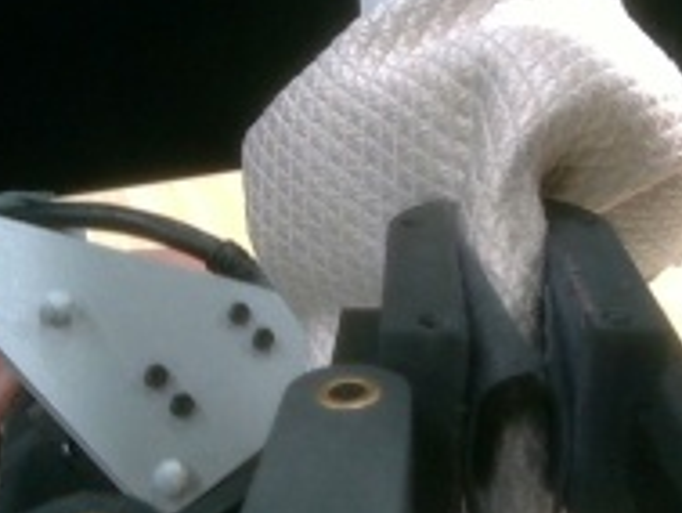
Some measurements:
Prompt: Find the distance between the spot at pixel column 99, row 453 and the camera.
(A) 2.5cm (B) 7.7cm (C) 13.6cm (D) 4.4cm
Response: (C)

Prompt: Next, the distance between the spot at pixel column 225, row 45 and the spot at pixel column 348, row 272.
(A) 82.3cm (B) 718.1cm (C) 348.7cm (D) 169.4cm
Response: (A)

Prompt: Which one is closer to the lens, the spot at pixel column 348, row 272 or the spot at pixel column 110, row 70, in this image?
(A) the spot at pixel column 110, row 70 (B) the spot at pixel column 348, row 272
Response: (B)

Prompt: Can you tell if the spot at pixel column 315, row 287 is more than 4.3cm away from the camera?
(A) Yes (B) No
Response: (A)

